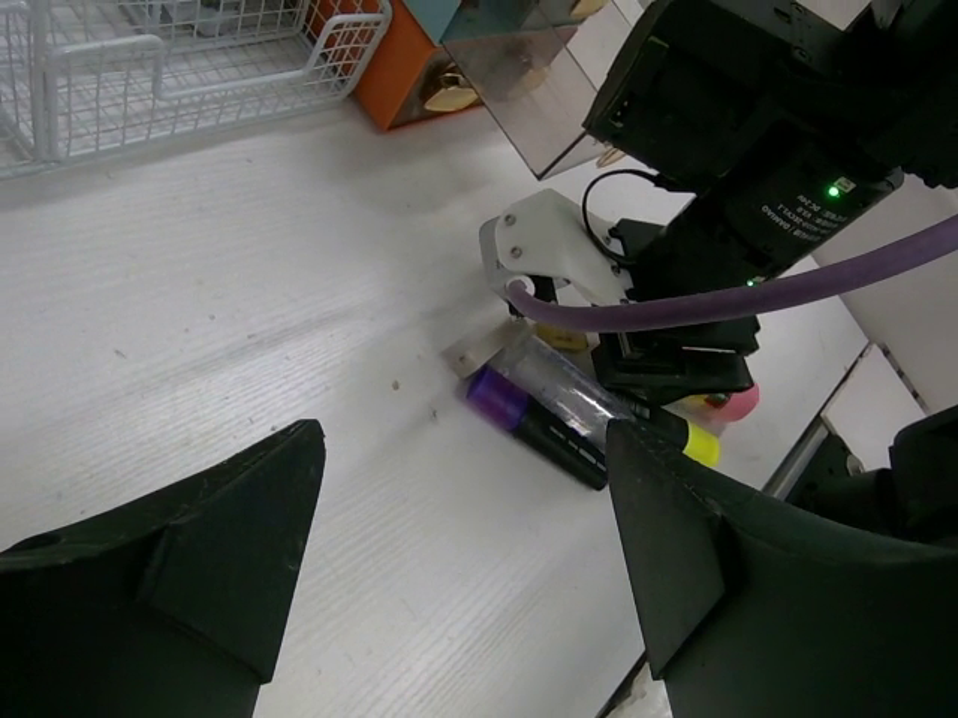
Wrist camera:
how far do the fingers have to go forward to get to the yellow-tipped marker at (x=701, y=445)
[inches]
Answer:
about 5.3 in
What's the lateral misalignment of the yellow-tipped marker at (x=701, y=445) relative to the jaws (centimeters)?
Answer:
16.1 cm right
